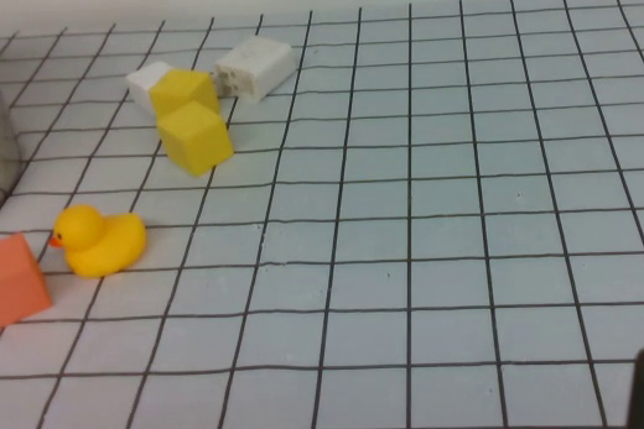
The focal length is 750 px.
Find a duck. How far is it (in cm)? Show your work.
Location: (100, 241)
Edge pixels: (91, 278), (103, 215)
Span in the image = √((103 − 91)² + (278 − 215)²) = 64 px
Physical span ≈ 4.0 cm
Depth = focal length × physical span / span in the image = 750 × 4.0 / 64 = 46.9 cm
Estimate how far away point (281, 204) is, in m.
0.533
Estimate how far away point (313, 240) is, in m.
0.504
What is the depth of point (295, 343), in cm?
43.9
